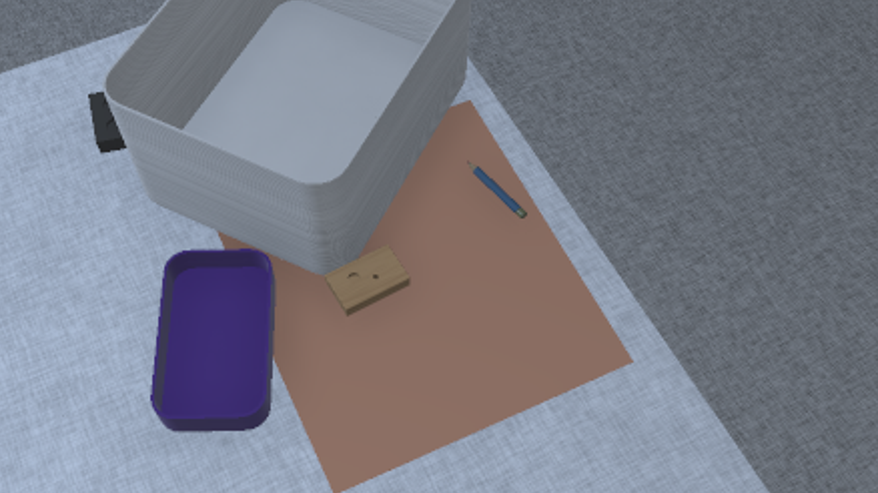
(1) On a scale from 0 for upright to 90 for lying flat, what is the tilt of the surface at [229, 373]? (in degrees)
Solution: 90
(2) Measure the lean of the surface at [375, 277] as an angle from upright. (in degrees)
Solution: 90
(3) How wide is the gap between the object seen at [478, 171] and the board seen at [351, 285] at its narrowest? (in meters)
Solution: 0.123
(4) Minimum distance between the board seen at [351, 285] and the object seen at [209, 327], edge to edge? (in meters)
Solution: 0.047
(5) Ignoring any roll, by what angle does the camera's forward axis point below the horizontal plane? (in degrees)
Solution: 58
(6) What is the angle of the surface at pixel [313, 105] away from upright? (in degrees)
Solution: 90
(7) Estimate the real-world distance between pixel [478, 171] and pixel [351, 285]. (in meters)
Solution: 0.183
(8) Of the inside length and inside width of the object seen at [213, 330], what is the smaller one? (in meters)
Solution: 0.092
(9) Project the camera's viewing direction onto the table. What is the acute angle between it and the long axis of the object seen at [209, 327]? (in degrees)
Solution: 5
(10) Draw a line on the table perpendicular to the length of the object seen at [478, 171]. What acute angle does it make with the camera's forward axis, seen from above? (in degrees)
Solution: 50
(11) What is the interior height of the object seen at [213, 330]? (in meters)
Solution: 0.028
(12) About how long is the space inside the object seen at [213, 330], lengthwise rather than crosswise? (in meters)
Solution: 0.162
